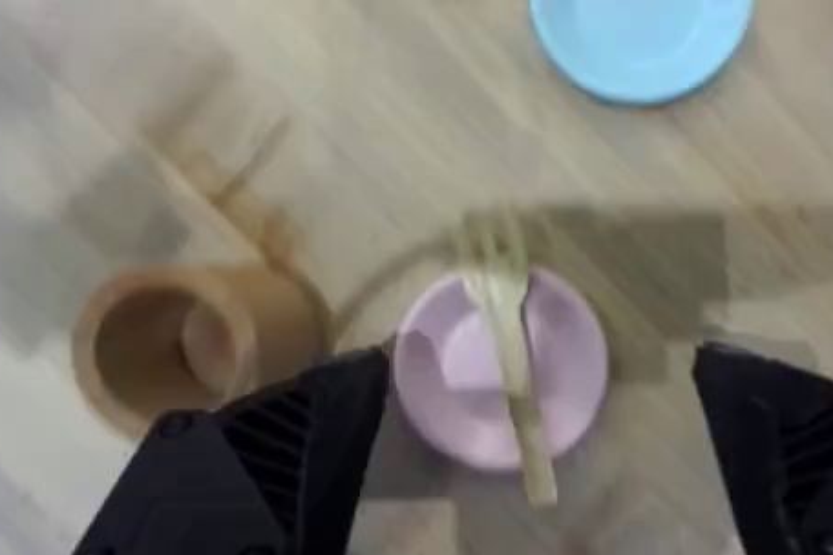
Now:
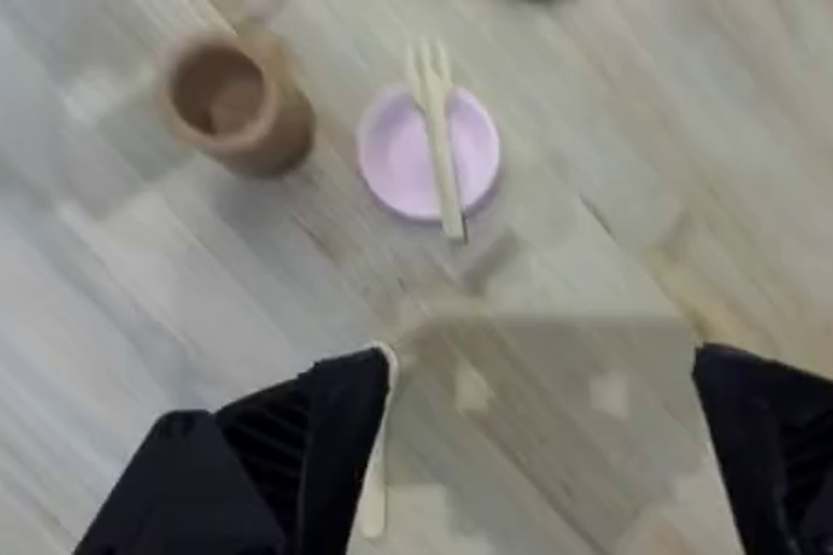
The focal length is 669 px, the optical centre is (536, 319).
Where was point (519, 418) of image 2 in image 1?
out of view
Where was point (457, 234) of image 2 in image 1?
[549, 502]
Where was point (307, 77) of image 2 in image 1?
[322, 264]
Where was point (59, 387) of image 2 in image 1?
out of view
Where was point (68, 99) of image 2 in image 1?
[4, 321]
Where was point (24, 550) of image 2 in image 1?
out of view
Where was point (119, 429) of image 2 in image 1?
out of view
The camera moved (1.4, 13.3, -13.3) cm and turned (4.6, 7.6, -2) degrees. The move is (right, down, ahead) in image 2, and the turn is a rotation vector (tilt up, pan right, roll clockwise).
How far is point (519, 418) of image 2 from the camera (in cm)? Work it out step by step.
In image 1: out of view, so can't triangulate
Depth ≈ 39.2 cm
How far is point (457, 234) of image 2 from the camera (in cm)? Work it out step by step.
In image 1: (549, 502)
Lens distortion: small
With the camera's turn undone = (549, 502) rotated by (-4.6, -7.6, 2) degrees = (451, 562)
Shift in y = 562 − 234 = 328 px
Pixels from centre = 562 − 319 = 243 px
Depth = (focal length × move down − pixels from centre × move ahead) ÷ shift = (669 × 13.3 − 243 × (-13.3)) ÷ 328 = (8897.7 − (-3231.9)) ÷ 328 = 12129.6 ÷ 328 = 37.0 cm
